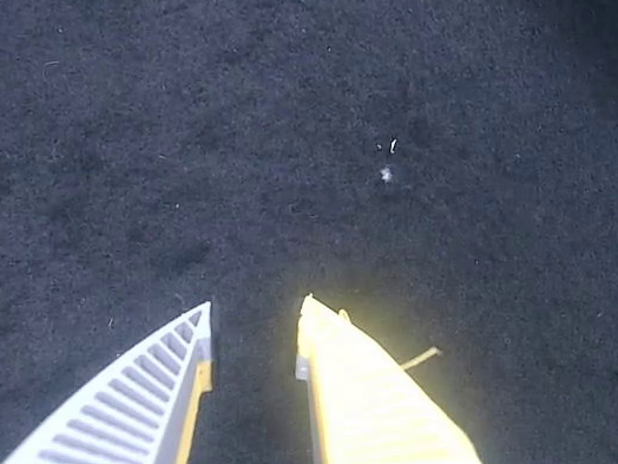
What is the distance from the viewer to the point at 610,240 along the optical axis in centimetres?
27.0

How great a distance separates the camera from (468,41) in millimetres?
276

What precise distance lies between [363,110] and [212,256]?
0.097 metres

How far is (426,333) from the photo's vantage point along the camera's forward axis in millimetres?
219

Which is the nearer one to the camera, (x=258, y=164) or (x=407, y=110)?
(x=258, y=164)

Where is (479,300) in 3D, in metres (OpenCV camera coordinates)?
(0.072, 0.029, 0.232)

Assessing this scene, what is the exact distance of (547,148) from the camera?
0.274 m

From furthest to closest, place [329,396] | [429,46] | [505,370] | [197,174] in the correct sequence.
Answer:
[429,46]
[505,370]
[197,174]
[329,396]

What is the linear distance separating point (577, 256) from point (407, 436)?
0.659 ft

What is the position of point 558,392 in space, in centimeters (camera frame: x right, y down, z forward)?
(10.5, 6.8, 23.3)

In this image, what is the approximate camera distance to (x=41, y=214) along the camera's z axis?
0.179 metres

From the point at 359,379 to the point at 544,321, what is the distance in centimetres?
16.2

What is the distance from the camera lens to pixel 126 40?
0.687 ft

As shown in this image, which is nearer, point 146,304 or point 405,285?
point 146,304

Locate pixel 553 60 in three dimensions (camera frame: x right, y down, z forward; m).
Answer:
(0.128, -0.090, 0.295)

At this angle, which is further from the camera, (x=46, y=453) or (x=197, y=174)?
(x=197, y=174)

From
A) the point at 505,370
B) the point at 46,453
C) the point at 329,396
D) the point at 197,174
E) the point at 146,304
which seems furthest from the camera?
the point at 505,370

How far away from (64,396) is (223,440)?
0.054m

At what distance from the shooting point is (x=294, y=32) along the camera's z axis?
0.239 m

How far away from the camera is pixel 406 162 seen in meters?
0.240

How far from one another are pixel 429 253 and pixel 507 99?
9.7 cm

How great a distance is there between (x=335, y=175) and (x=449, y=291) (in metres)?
0.068

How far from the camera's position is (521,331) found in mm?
236
